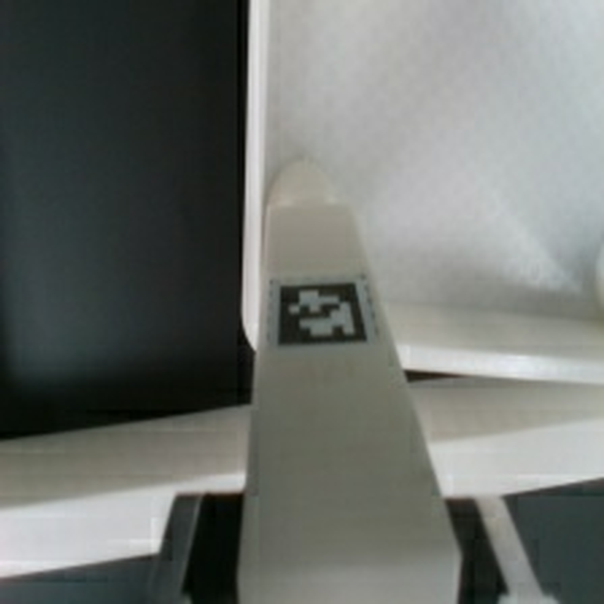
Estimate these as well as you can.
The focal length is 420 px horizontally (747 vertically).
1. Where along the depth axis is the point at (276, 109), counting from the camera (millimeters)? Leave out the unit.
178
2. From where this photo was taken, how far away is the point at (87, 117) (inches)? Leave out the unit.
6.8
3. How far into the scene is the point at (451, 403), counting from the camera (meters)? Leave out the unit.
0.212
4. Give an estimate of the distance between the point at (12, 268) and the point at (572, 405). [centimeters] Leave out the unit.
26.1
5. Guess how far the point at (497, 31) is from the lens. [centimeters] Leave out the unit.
18.1
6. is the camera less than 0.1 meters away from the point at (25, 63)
No.
